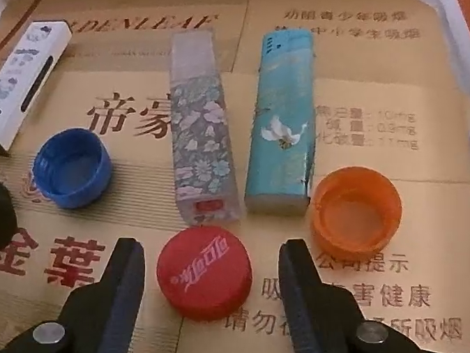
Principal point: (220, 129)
Input: In inches, what is the displacement from the camera's optical center to the blue lighter? Use the axes x right, y down, z forward.
Output: [0.9, 0.1, 5.9]
